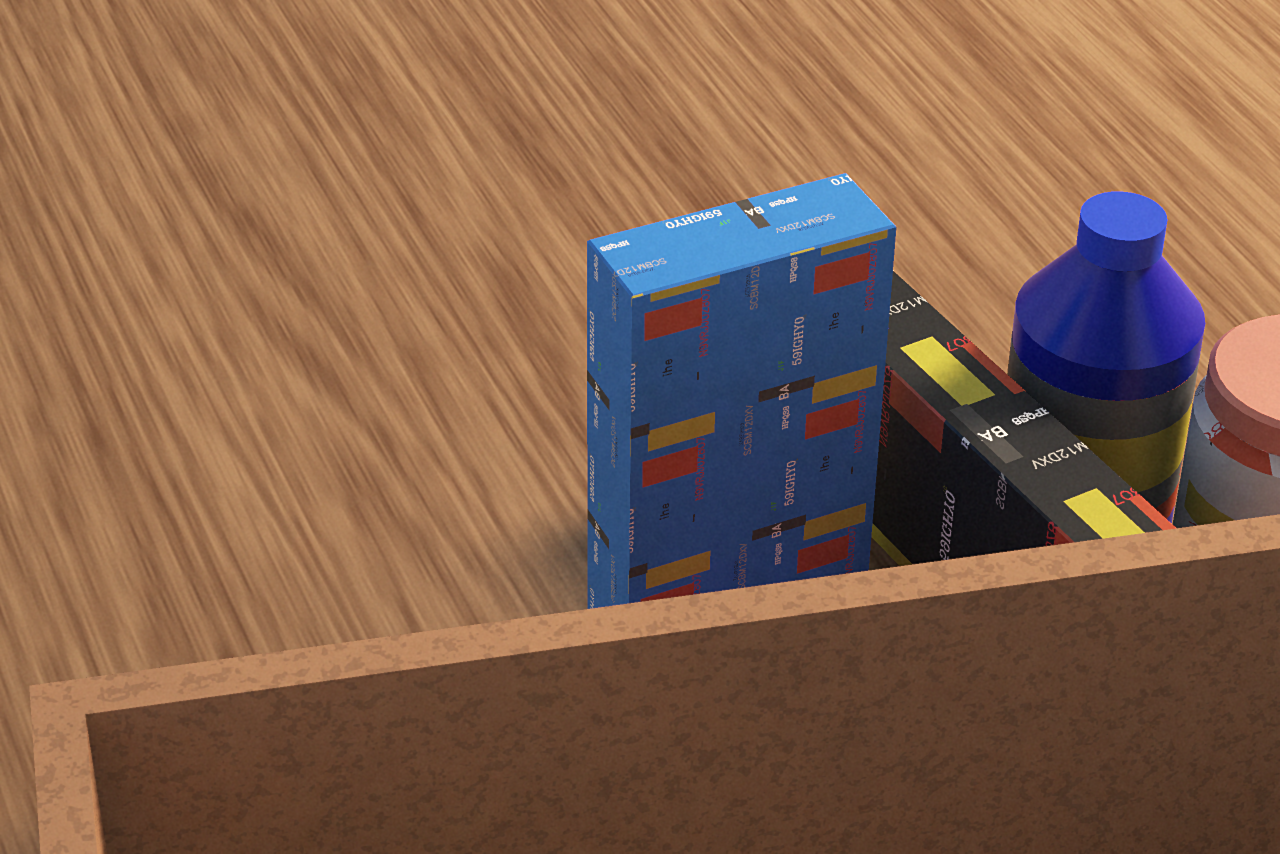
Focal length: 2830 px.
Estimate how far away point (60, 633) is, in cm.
101.4
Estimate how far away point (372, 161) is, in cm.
125.4
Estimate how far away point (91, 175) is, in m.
1.24
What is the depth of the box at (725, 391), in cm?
97.9
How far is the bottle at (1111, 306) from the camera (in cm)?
100.2
